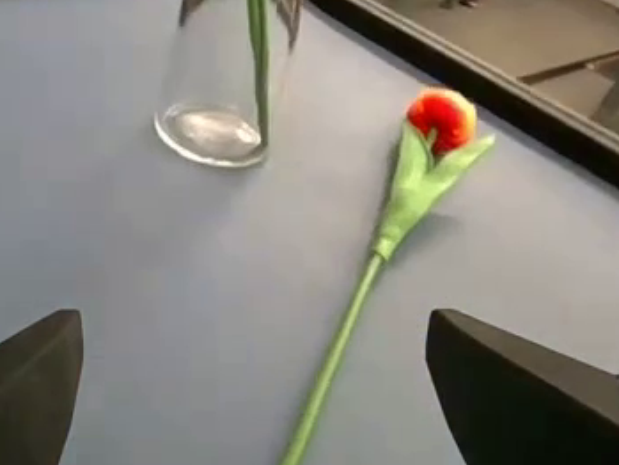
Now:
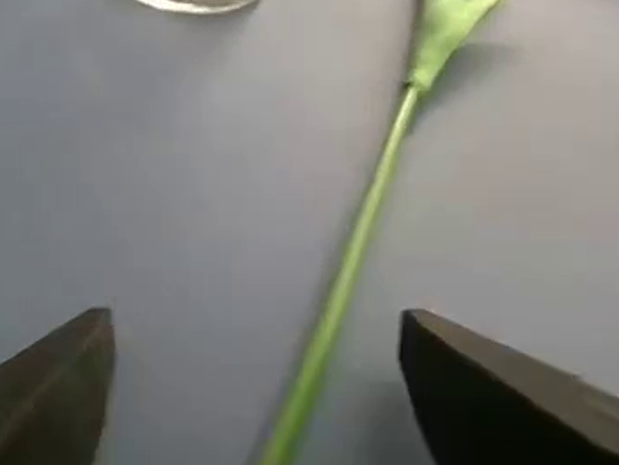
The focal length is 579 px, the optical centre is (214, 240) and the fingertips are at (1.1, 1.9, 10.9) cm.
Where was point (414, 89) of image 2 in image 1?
[378, 257]
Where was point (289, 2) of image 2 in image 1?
[288, 161]
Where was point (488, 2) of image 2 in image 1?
[442, 188]
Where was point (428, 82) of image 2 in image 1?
[389, 252]
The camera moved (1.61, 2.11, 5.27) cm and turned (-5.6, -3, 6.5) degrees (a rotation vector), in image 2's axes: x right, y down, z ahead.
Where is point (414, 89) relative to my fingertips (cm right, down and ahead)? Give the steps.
Match in image 1: (378, 257)
Lens distortion: small
Corrected for the turn = (378, 257) rotated by (5.6, 3, -6.5) degrees = (410, 179)
Shift in y = 179 - 89 = 90 px
Pixels from centre = 179 - 240 = -61 px
Depth = (focal length * move down - pixels from centre * move ahead) / shift = (579 * 2.11 - (-61) * 5.27) / 90 = (1221.69 - (-321.47)) / 90 = 1543.16 / 90 = 17.1 cm
Right of the camera = (x - centre x) * depth / focal length = (414 - 214) * 17.1 / 579 = 5.9 cm
Down from the camera = (y - centre y) * depth / focal length = (89 - 240) * 17.1 / 579 = -4.5 cm
From the fingertips = (right, down, depth) - fingertips = (5.9, -4.5, 17.1) - (1.1, 1.9, 10.9) = (4.8, -6.4, 6.2) cm
Between the fingers? no
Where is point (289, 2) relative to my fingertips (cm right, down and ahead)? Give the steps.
Match in image 1: (288, 161)
Lens distortion: small
Corrected for the turn = (288, 161) rotated by (5.6, 3, -6.5) degrees = (308, 92)
Shift in y = 92 - 2 = 90 px
Pixels from centre = 92 - 240 = -148 px
Depth = (focal length * move down - pixels from centre * move ahead) / shift = (579 * 2.11 - (-148) * 5.27) / 90 = (1221.69 - (-779.96)) / 90 = 2001.65 / 90 = 22.2 cm
Right of the camera = (x - centre x) * depth / focal length = (289 - 214) * 22.2 / 579 = 2.9 cm
Down from the camera = (y - centre y) * depth / focal length = (2 - 240) * 22.2 / 579 = -9.1 cm
From the fingertips = (right, down, depth) - fingertips = (2.9, -9.1, 22.2) - (1.1, 1.9, 10.9) = (1.8, -11.0, 11.3) cm
Between the fingers? no
